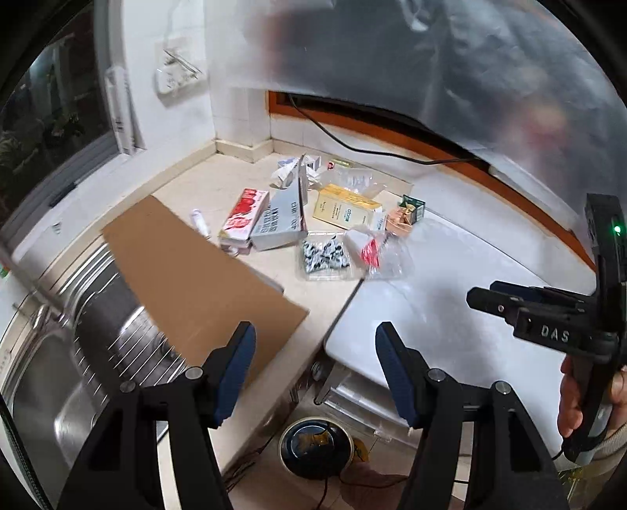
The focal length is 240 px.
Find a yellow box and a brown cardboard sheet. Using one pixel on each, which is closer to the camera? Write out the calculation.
Yellow box: at (343, 208), depth ~ 41.8 cm
Brown cardboard sheet: at (196, 293), depth ~ 33.0 cm
Comparison: 33.0 < 41.8
Closer: brown cardboard sheet
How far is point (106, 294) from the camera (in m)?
0.342
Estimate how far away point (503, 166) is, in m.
0.290
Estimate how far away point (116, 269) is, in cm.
37.1
